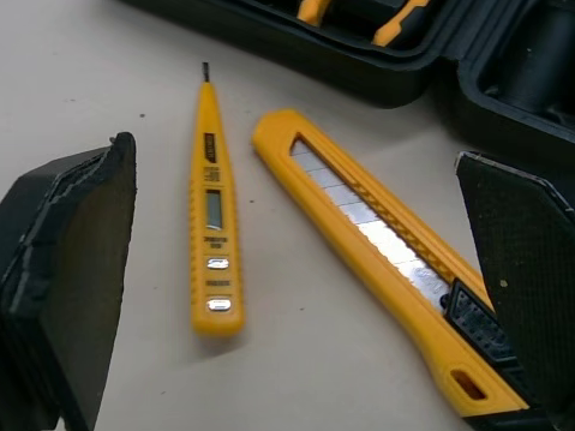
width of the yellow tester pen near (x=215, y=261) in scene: 0.018 m
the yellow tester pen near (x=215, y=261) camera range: 0.175 m
